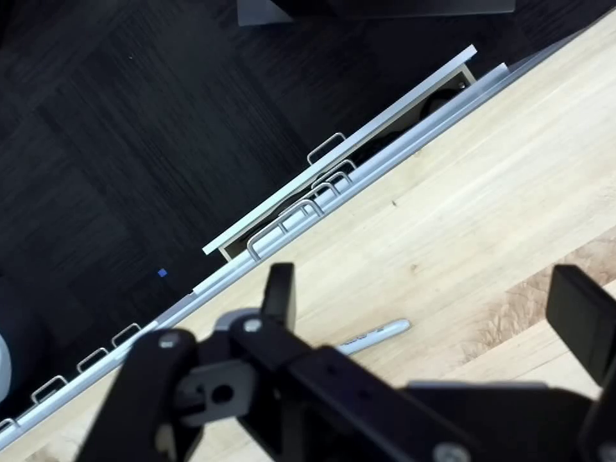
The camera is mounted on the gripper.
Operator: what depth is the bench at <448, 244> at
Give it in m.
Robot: 0.426 m
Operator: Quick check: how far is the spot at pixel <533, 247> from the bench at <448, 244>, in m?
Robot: 0.075 m
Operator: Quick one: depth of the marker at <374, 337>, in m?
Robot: 0.452 m
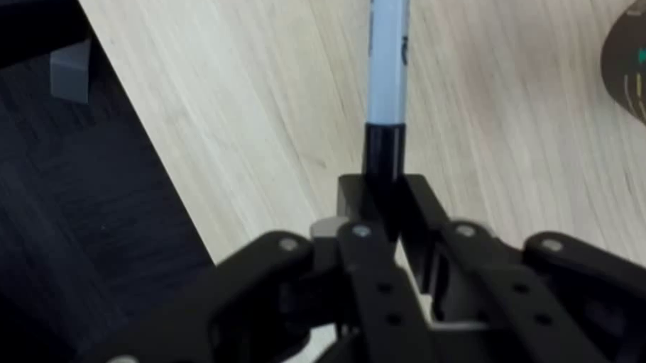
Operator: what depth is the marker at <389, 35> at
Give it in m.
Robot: 0.158 m
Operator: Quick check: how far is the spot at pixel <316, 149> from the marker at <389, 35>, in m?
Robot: 0.108 m
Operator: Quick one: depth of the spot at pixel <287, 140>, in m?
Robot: 0.259 m
